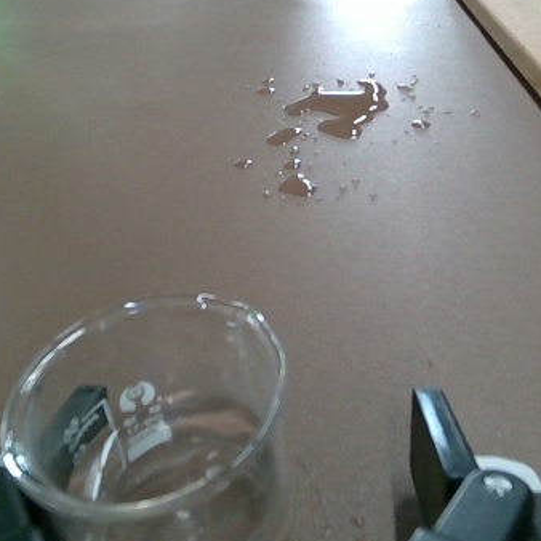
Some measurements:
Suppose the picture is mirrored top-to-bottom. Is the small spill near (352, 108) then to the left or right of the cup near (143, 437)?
right

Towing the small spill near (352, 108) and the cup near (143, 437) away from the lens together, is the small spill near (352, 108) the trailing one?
no

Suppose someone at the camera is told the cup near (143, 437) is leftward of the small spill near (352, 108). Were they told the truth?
yes

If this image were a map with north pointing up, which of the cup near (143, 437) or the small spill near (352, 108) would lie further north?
the small spill

